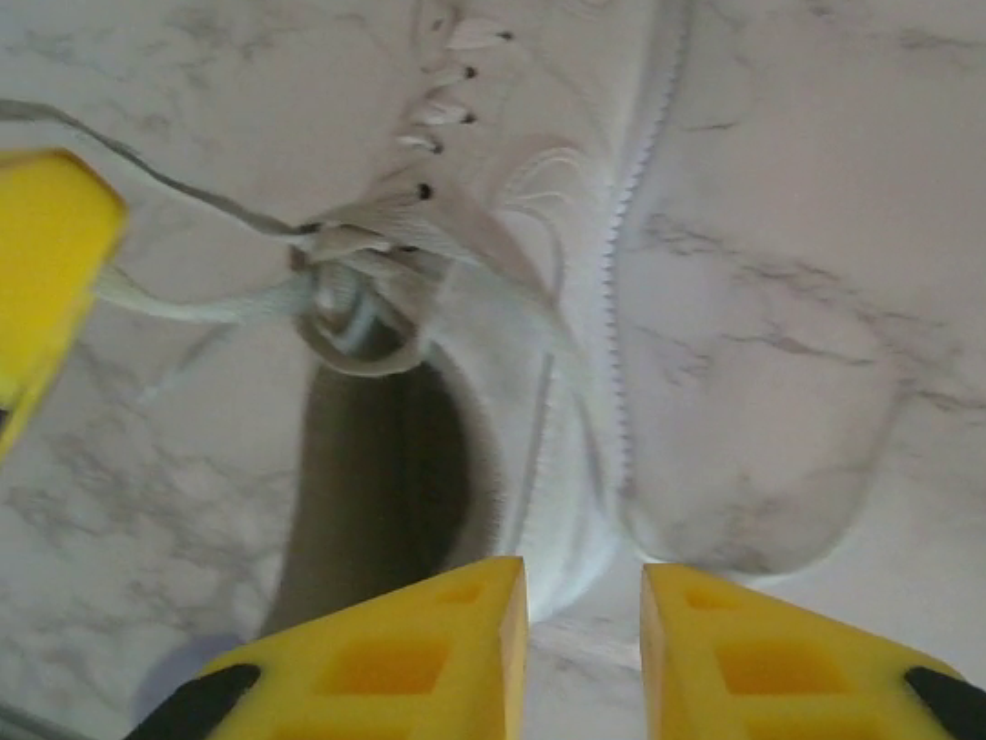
is it lined up with the sneaker within 14 mm or not
Nope.
Along the direction of approach, how far does the sneaker lie ahead of the tips? Use millimetres.
84
